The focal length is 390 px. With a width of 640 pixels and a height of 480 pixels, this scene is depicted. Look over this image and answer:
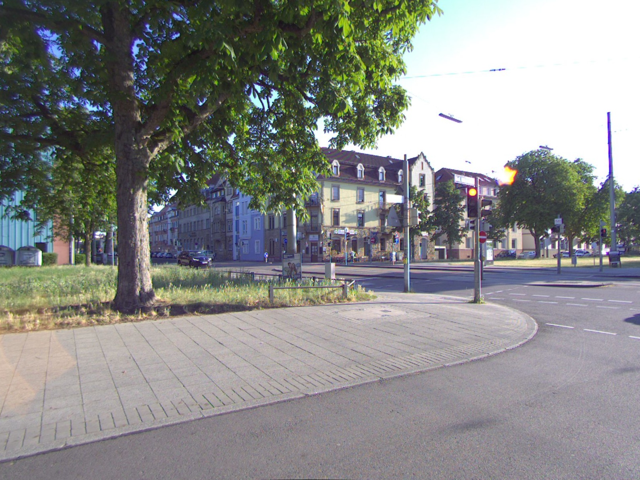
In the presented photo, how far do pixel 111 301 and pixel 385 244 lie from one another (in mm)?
56502

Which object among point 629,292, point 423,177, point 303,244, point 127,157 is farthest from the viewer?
point 423,177

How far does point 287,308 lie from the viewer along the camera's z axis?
8.30m

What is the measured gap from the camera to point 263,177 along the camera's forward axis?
466 inches

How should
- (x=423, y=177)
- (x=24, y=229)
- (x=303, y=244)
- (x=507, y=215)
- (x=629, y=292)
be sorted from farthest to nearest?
1. (x=423, y=177)
2. (x=507, y=215)
3. (x=303, y=244)
4. (x=24, y=229)
5. (x=629, y=292)

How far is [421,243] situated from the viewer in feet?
219

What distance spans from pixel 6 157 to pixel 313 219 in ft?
153

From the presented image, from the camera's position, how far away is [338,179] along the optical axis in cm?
5742

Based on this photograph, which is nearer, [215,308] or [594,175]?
[215,308]

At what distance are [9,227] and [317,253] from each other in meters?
34.8

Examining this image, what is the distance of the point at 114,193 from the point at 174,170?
1.59 meters

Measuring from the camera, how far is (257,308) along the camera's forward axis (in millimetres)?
8250

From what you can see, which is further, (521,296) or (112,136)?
(521,296)

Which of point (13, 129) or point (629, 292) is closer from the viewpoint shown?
point (13, 129)

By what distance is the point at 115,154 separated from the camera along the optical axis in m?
7.47

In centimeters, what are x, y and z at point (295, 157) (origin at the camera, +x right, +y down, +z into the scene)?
(-66, -209, 1040)

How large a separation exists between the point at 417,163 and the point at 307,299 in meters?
61.0

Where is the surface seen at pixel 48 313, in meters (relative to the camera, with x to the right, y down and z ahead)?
(-4.66, 1.21, 6.67)

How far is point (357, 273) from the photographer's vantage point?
22297 millimetres

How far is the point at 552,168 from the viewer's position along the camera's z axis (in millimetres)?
58048

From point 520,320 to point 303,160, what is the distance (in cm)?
711

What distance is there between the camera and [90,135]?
831 centimetres

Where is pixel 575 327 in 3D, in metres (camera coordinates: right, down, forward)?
(4.69, 1.54, 7.32)
